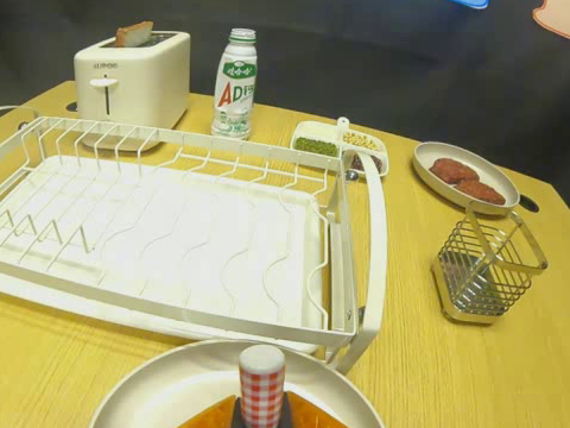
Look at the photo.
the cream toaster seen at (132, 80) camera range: 0.445m
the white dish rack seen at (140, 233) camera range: 0.388m
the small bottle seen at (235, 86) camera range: 0.522m
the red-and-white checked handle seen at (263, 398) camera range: 0.101m
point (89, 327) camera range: 0.277m
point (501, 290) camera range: 0.351m
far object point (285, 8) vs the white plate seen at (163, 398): point (285, 8)
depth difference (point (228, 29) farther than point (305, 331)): 0.520m
